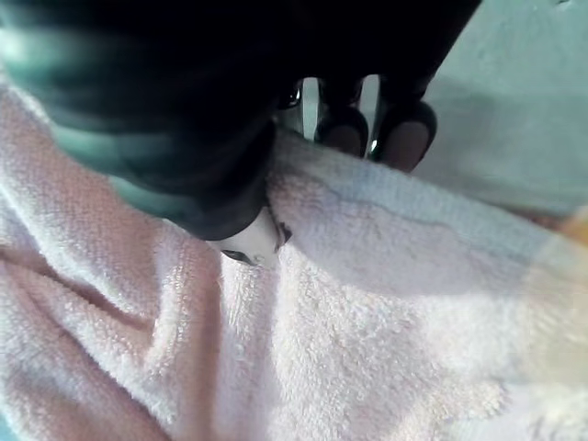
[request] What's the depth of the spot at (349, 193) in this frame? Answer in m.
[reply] Approximately 0.103 meters.
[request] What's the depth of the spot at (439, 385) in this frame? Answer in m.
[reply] Approximately 0.117 meters.
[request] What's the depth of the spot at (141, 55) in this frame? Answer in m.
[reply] Approximately 0.038 meters.
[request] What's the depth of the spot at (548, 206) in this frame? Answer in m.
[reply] Approximately 0.156 meters.
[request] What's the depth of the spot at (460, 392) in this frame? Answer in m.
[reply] Approximately 0.117 meters.
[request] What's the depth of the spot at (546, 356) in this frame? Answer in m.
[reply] Approximately 0.114 meters.
